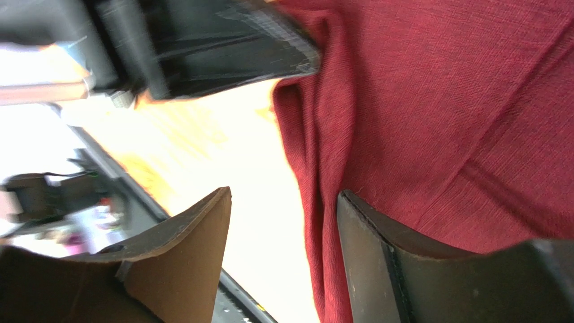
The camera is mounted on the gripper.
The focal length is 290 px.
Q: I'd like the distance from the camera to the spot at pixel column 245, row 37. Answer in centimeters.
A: 14 cm
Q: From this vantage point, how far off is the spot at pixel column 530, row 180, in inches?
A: 5 in
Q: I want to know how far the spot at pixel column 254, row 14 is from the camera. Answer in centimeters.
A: 13 cm
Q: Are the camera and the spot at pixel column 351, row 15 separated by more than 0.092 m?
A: yep
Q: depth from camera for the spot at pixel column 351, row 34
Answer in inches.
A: 7 in
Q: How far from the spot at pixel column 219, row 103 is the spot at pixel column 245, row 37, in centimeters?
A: 13 cm
